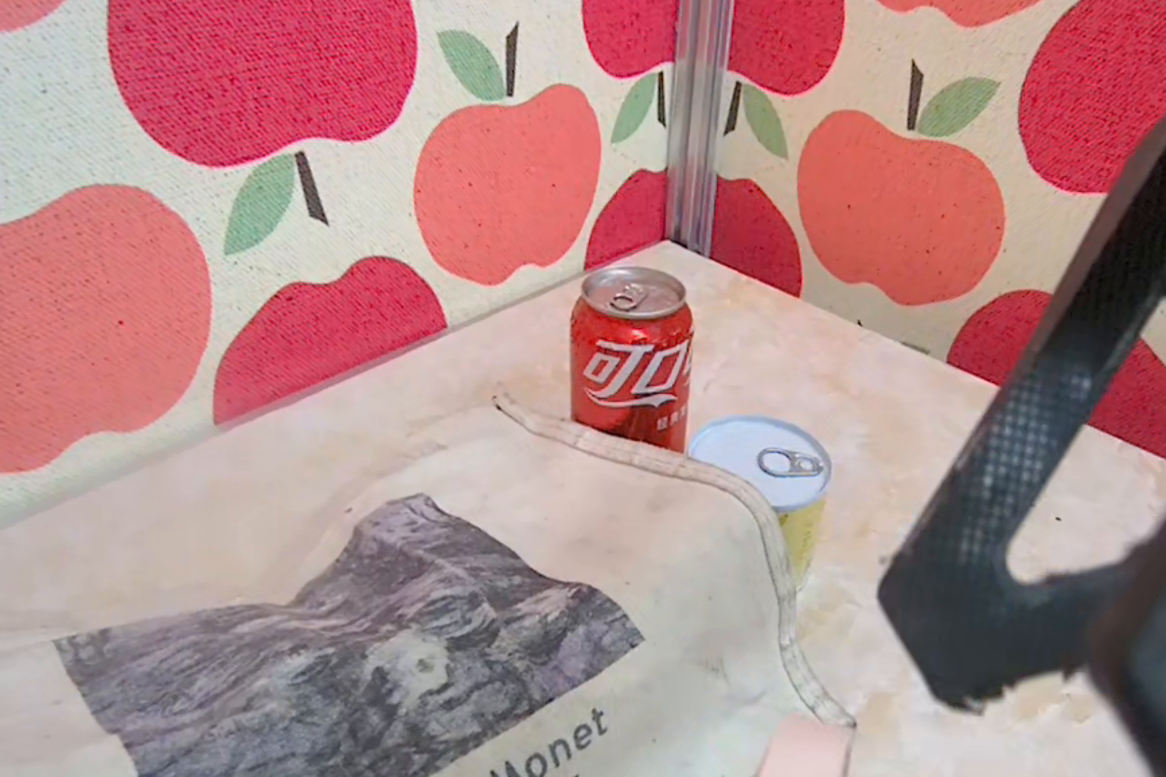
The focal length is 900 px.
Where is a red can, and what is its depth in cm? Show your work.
Location: (628, 321)
Endpoints: (570, 354), (690, 359)
Span in pixels = sqrt((690 - 570)^2 + (359 - 354)^2) = 120 px
True span ≈ 6.1 cm
Distance = focal length * true span / span in pixels = 900 * 6.1 / 120 = 45.8 cm
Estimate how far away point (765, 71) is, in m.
0.772
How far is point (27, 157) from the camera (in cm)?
45.1
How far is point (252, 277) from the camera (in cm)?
56.5
